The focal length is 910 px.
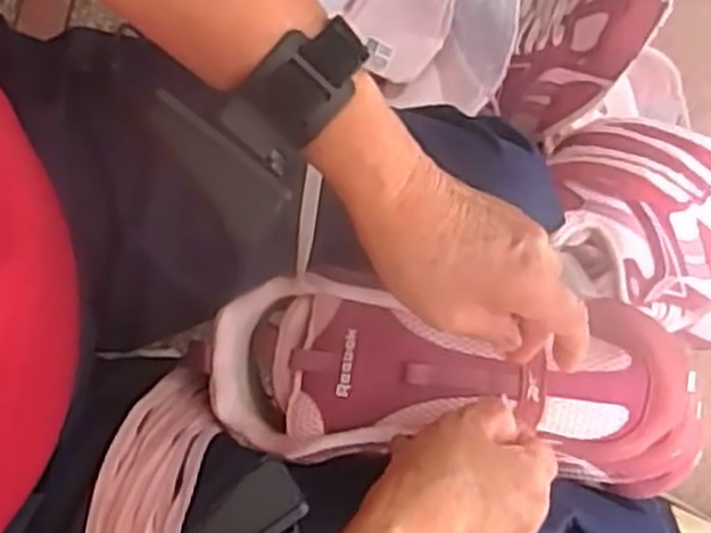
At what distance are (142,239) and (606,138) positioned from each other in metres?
0.399

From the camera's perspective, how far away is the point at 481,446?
1.296ft

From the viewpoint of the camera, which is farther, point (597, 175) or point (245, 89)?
point (597, 175)

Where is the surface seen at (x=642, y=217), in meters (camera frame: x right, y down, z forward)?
(0.211, -0.036, 0.660)

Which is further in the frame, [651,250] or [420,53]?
[420,53]

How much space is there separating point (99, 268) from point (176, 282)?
0.139ft

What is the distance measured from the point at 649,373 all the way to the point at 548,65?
36.5 centimetres

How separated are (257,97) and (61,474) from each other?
0.257 meters

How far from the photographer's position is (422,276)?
0.382m

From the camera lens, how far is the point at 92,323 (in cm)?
53.0

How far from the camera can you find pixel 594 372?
0.460 meters

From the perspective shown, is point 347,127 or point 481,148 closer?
point 347,127

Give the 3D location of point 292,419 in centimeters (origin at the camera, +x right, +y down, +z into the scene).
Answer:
(-3.2, 7.9, 47.2)

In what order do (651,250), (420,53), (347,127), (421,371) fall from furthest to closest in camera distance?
1. (420,53)
2. (651,250)
3. (421,371)
4. (347,127)

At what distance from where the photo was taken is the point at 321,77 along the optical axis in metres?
0.351

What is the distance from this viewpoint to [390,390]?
0.456 m

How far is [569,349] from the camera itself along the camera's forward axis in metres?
0.417

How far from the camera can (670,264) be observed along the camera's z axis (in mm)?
671

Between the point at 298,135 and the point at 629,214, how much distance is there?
36.9 centimetres

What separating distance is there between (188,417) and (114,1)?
0.240 meters

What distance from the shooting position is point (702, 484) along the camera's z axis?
2.889 feet

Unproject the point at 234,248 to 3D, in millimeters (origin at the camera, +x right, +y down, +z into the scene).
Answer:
(-64, -10, 486)

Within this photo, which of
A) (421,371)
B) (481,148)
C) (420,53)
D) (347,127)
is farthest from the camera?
(420,53)
